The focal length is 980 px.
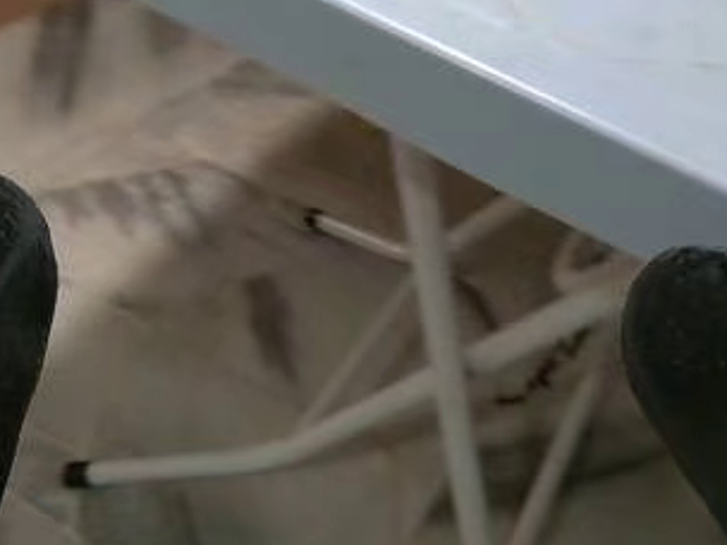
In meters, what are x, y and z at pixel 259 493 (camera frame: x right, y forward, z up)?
(-0.108, 1.003, -0.223)

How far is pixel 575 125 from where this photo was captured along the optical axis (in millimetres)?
329

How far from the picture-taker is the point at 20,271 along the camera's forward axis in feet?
0.295

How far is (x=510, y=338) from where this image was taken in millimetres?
714

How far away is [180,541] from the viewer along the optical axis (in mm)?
953

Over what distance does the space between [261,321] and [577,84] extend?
2.774 feet

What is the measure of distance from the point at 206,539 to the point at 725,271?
0.924 metres

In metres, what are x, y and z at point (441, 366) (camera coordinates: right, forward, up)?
(0.053, 0.703, -0.066)

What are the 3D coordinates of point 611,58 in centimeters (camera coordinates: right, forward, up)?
(9.0, 35.9, 7.9)

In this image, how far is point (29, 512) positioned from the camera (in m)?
0.935

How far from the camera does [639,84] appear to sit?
35.1cm

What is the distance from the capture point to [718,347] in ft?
0.304

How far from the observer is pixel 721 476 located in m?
0.093

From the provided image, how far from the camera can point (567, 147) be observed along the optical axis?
33.4cm
